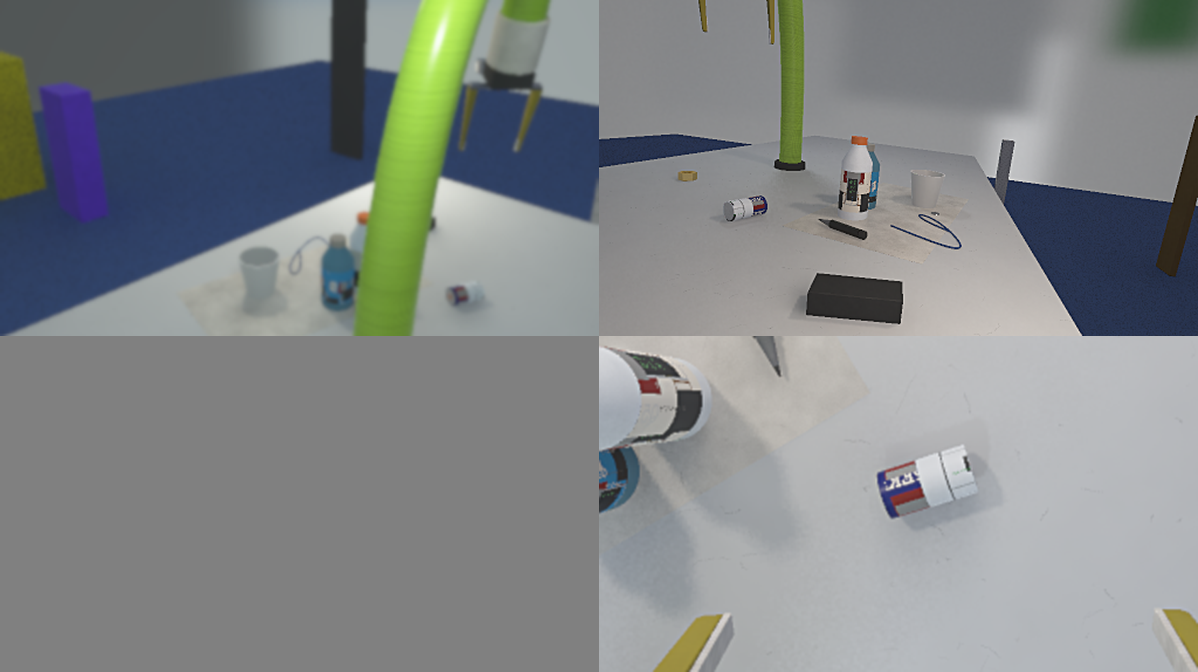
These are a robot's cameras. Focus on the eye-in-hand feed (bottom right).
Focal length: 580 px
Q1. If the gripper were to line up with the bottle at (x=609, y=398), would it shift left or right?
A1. left

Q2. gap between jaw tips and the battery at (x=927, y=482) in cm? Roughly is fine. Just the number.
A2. 26

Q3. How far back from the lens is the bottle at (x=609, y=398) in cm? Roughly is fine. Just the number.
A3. 29

